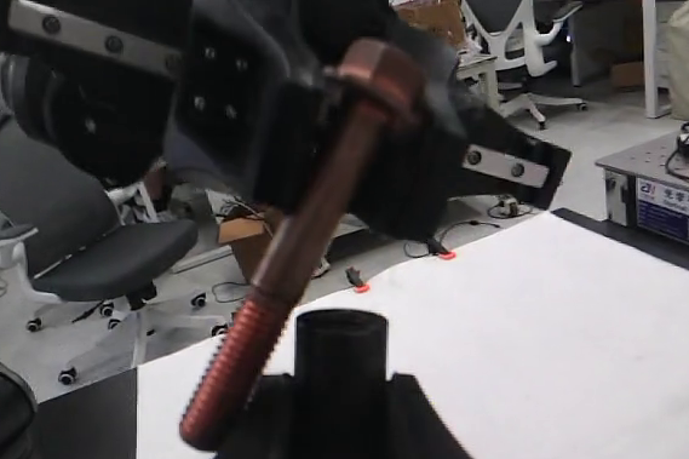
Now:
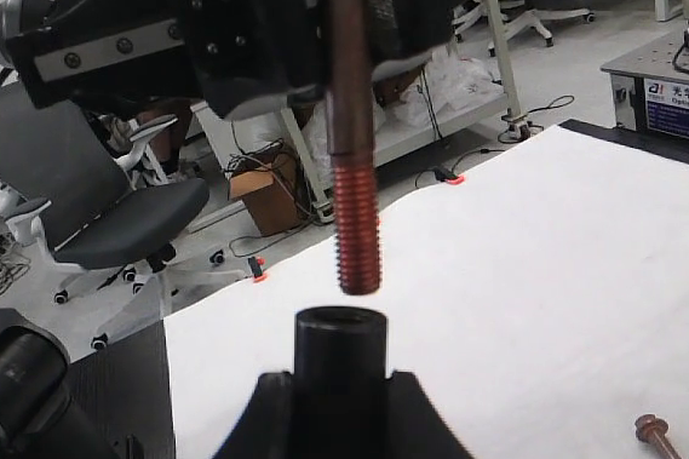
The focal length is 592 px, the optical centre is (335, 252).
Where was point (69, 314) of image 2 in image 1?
[40, 344]
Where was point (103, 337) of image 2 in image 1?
[71, 371]
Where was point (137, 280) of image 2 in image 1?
[114, 316]
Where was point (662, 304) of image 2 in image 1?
[648, 408]
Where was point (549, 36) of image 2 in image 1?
[542, 120]
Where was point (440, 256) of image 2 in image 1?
[427, 331]
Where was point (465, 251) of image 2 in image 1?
[453, 329]
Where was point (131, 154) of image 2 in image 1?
[124, 189]
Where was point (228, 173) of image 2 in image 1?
[219, 218]
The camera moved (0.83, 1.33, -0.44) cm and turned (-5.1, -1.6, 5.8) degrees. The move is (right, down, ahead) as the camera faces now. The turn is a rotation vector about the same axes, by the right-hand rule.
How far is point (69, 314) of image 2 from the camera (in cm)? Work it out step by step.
Same point in image 1: (40, 344)
Lens distortion: small
Corrected for the turn = (40, 344) rotated by (5.1, 1.6, -5.8) degrees = (72, 318)
Disparity in y = 318 - 314 = 4 px, too small to triangulate
Depth by eye ≈ 255.8 cm
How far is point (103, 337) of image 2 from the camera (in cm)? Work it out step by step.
Same point in image 1: (71, 371)
Lens distortion: small
Corrected for the turn = (71, 371) rotated by (5.1, 1.6, -5.8) degrees = (105, 340)
Disparity in y = 340 - 337 = 3 px, too small to triangulate
Depth by eye ≈ 225.8 cm
